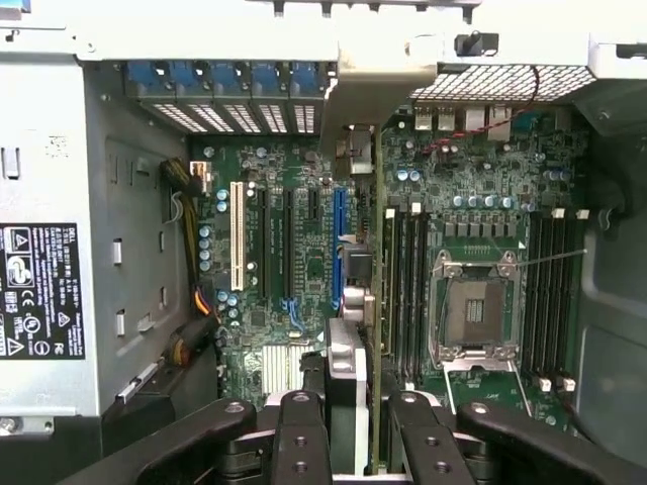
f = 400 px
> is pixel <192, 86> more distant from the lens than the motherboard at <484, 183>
no
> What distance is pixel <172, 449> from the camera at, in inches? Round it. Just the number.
3
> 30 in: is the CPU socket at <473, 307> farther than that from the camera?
no
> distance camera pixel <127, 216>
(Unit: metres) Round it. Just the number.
0.22
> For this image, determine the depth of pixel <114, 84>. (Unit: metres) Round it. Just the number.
0.20
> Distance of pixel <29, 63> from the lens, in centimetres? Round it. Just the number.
17
